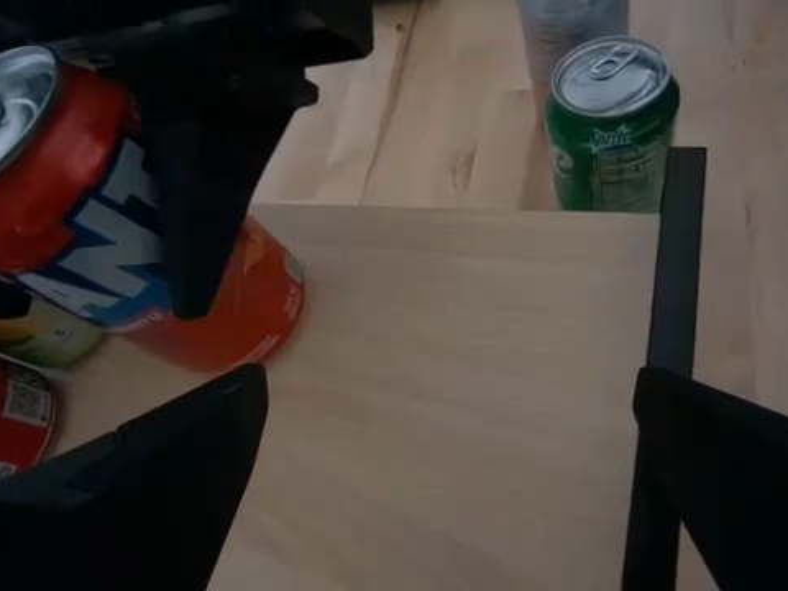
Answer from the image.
Q1. Suppose the green can at 613,105 is centered in the frame; which way should the camera turn to center the red can at 27,181 instead, left or right?
A1. left

Q2. For someone facing the camera, would it be right to tell them the red can at 27,181 is on their left compared to the green can at 613,105?
A2. no

